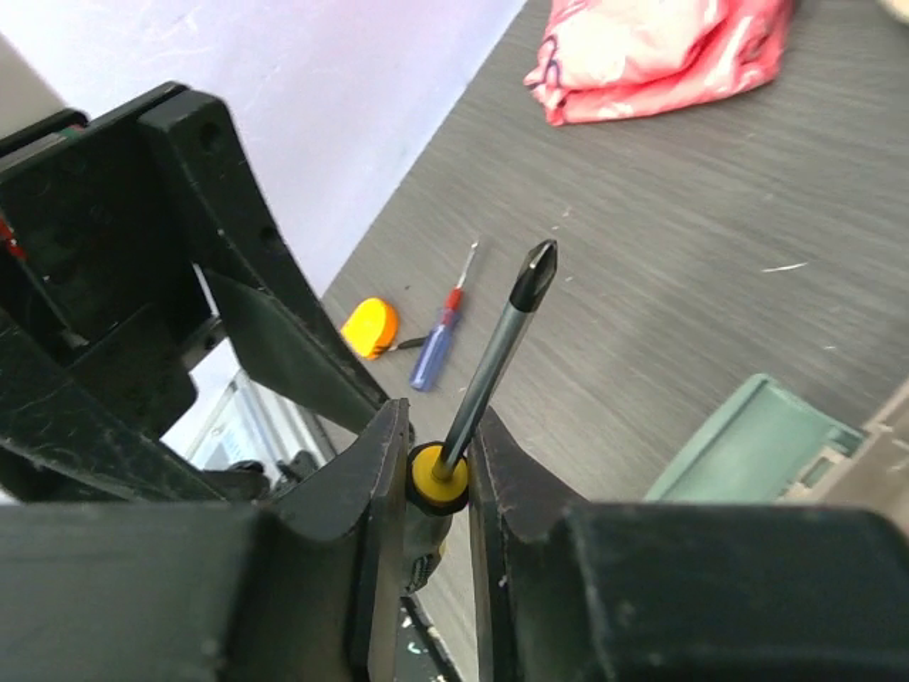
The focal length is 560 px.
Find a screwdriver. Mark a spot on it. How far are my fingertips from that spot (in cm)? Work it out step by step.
Where the fingertips would meet: pixel (438, 414), depth ≈ 14.9 cm
Screwdriver: pixel (431, 361), depth ≈ 52.6 cm
Ahead = object depth − fingertip depth = 52.6 − 14.9 = 37.7 cm
Right of the fingertips ≈ -1.3 cm
Down from the fingertips ≈ -0.5 cm
Straight-line distance = √(ahead² + right² + down²) = √(37.7² + (-1.3)² + (-0.5)²) = 37.7 cm
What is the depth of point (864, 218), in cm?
34.1
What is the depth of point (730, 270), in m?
0.384
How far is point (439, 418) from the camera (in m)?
0.515
